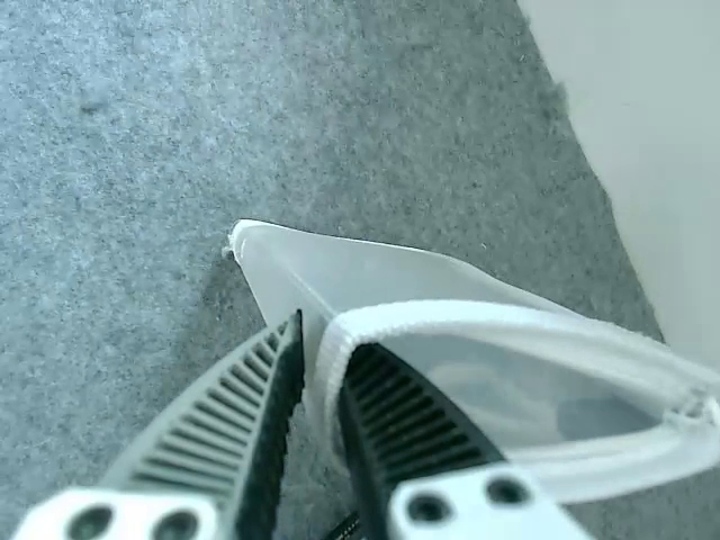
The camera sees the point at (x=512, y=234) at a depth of 38.9cm.
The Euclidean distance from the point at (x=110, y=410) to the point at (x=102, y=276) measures 6.9cm.
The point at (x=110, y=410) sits 26.0cm from the camera.
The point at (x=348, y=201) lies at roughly 33.5cm from the camera.
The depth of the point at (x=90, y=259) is 26.6cm.
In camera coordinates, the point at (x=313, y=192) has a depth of 32.5cm.
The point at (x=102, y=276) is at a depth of 26.7cm.
